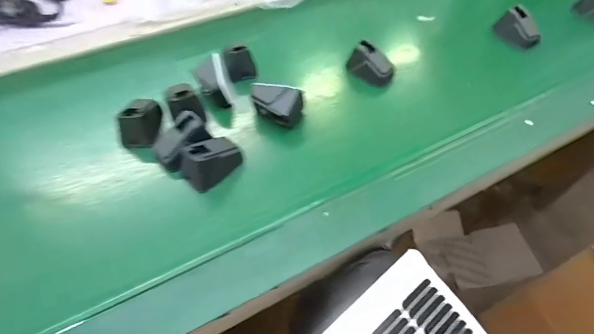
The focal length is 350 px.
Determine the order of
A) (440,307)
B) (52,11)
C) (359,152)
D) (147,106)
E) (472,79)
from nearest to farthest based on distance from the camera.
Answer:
(440,307) < (147,106) < (52,11) < (472,79) < (359,152)

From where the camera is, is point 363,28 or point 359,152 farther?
point 359,152

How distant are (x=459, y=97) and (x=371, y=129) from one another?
1.057ft

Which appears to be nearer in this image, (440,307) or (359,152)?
(440,307)

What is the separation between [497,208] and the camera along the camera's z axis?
1182mm

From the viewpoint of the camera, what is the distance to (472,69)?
3.507ft

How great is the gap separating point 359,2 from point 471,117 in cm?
52.7

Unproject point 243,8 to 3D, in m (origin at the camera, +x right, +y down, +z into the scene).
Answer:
(-0.092, -0.273, 0.603)

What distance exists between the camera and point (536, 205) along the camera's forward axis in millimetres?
1140

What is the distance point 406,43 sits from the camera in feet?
3.844

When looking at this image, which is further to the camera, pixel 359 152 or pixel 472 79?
pixel 359 152

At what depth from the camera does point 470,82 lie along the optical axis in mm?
1089

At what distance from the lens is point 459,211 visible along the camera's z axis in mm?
1145

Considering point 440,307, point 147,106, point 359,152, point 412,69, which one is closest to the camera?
point 440,307

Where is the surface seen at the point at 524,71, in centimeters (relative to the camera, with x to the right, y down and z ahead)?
(62.8, -26.2, 96.3)

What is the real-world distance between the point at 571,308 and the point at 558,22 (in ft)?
2.168

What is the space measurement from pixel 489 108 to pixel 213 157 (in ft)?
3.255

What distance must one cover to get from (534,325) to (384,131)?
781mm

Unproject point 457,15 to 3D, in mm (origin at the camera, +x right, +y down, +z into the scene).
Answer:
(473, -444, 1026)

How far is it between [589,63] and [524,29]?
0.437 m

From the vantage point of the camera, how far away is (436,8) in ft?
3.462

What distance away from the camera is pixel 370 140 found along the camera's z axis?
1.332 m

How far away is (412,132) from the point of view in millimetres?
1261
